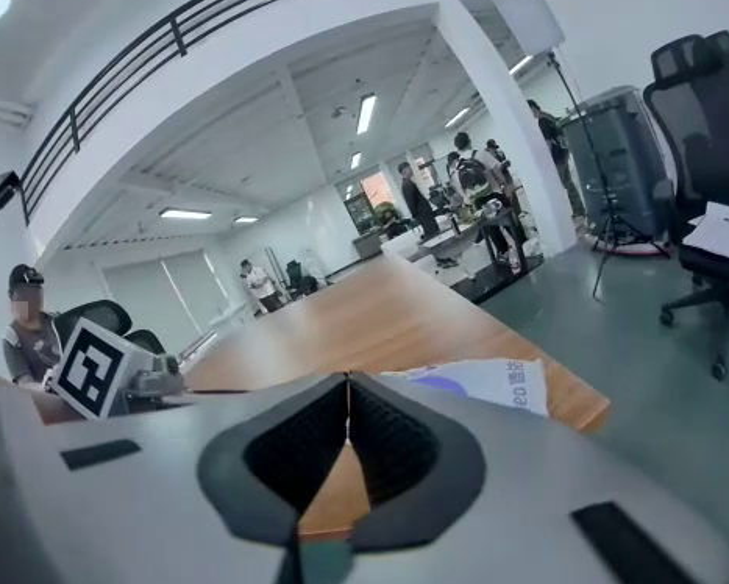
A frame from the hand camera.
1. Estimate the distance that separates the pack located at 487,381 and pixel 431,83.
4.78 m.
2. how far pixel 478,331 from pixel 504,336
0.04 m.
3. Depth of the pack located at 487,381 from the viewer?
0.22 m.
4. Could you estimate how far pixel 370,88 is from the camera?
2.65 m.
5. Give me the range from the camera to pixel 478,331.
0.35 m.
